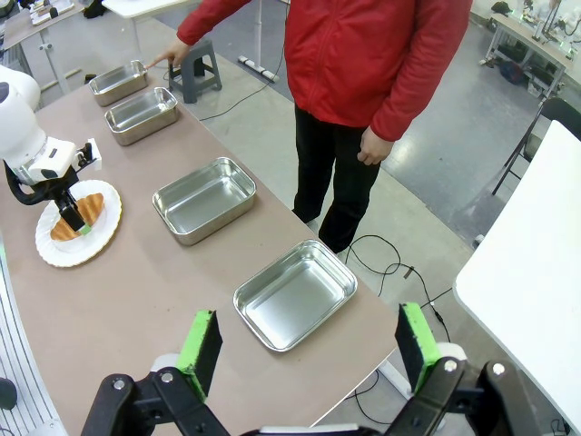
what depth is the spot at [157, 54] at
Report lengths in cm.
It's 275 cm away.
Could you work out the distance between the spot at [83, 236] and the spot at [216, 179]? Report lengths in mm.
310 mm
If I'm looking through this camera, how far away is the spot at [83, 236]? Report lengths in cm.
Roughly 59 cm from the viewpoint.
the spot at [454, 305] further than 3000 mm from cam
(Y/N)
N
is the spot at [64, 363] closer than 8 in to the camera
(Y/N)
N
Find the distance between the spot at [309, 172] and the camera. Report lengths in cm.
Depth: 131 cm.
